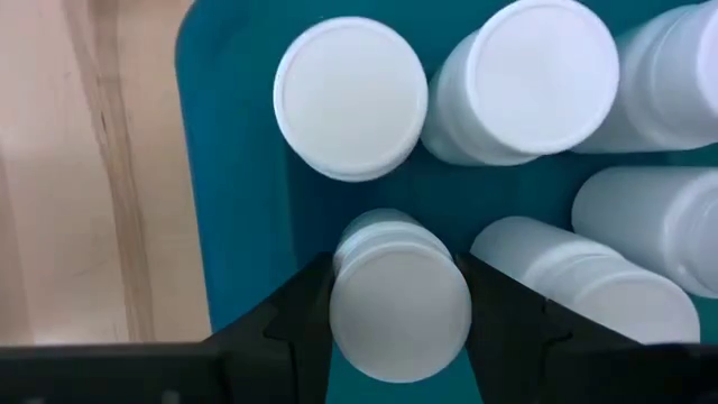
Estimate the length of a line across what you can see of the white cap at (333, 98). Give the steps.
Actual span ≈ 3.5 cm
Endpoints: (274, 98), (426, 98)
Span in pixels = 426 - 274 = 152 px
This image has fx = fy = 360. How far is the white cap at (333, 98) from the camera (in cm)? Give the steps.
Depth = focal length · actual span / span in pixels = 360 · 3.5 / 152 = 8.3 cm
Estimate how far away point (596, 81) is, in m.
0.081
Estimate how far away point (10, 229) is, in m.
0.159
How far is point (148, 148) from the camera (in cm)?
15.5
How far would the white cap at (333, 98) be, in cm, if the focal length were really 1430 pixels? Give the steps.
Depth = focal length · actual span / span in pixels = 1430 · 3.5 / 152 = 32.9 cm
